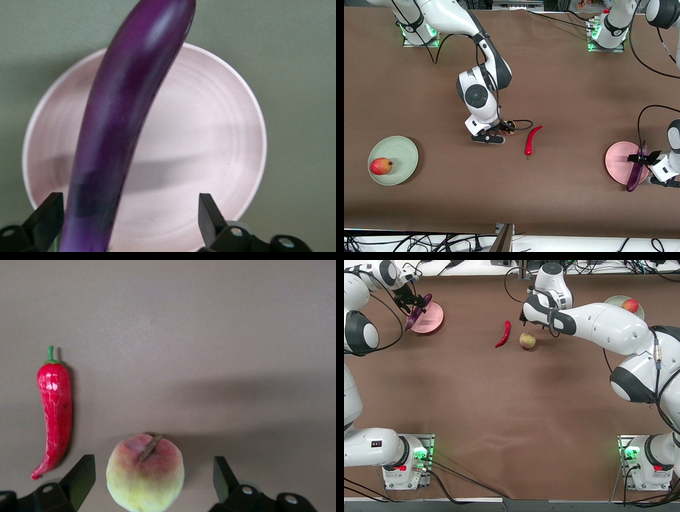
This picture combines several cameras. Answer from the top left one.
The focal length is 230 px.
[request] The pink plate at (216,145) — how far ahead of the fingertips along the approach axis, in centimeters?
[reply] About 4.2 centimeters
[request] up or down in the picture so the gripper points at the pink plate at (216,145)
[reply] Up
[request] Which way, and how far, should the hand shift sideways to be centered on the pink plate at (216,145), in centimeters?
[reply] Right: 7.2 centimeters
